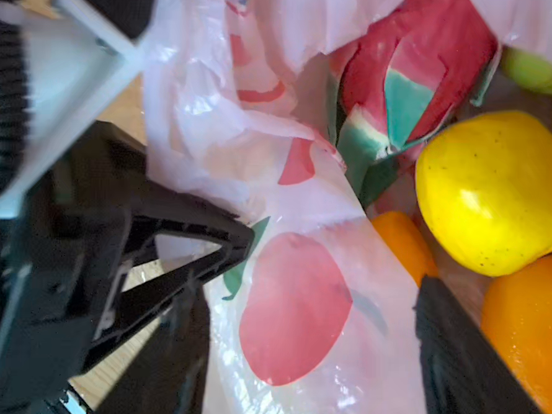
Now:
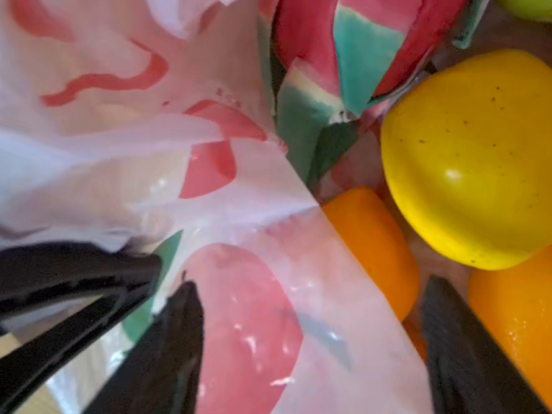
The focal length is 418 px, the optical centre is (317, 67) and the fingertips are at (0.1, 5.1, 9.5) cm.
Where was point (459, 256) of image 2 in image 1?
[471, 260]
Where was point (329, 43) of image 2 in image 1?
[380, 93]
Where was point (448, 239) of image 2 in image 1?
[464, 242]
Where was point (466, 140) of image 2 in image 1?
[475, 168]
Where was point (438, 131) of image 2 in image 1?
[455, 160]
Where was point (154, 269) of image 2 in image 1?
[250, 238]
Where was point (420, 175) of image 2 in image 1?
[441, 194]
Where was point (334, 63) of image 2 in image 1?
[383, 108]
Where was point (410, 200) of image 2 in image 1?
[434, 213]
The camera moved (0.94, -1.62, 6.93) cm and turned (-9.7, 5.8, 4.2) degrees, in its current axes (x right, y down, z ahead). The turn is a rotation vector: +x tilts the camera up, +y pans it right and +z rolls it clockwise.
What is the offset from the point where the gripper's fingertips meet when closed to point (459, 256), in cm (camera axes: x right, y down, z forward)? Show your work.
In image 1: (471, 260)
Lens distortion: small
Corrected for the turn = (471, 260) rotated by (9.7, -5.8, -4.2) degrees = (427, 166)
Disparity in y = 166 - 256 = -90 px
Pixels from centre = 166 - 67 = 99 px
Depth = (focal length * move down - pixels from centre * move ahead) / disparity = (418 * (-1.62) - 99 * 6.93) / (-90) = (-677.16 - 686.07) / (-90) = -1363.23 / (-90) = 15.1 cm
Right of the camera ~ 5.2 cm
Down from the camera ~ 6.4 cm
From the fingertips = (right, down, depth) - fingertips = (5.2, 6.4, 15.1) - (0.1, 5.1, 9.5) = (5.1, 1.3, 5.6) cm
Between the fingers? no
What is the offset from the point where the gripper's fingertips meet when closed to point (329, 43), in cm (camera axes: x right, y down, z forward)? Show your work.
In image 1: (380, 93)
Lens distortion: small, but non-square pixels can throw off triangulation
Estimated depth ~ 15.1 cm
Right of the camera = (x - centre x) * depth / focal length = (329 - 317) * 15.1 / 418 = 0.4 cm
Down from the camera = (y - centre y) * depth / focal length = (43 - 67) * 15.1 / 418 = -0.9 cm
From the fingertips = (right, down, depth) - fingertips = (0.4, -0.9, 15.1) - (0.1, 5.1, 9.5) = (0.3, -6.0, 5.6) cm
Between the fingers? no
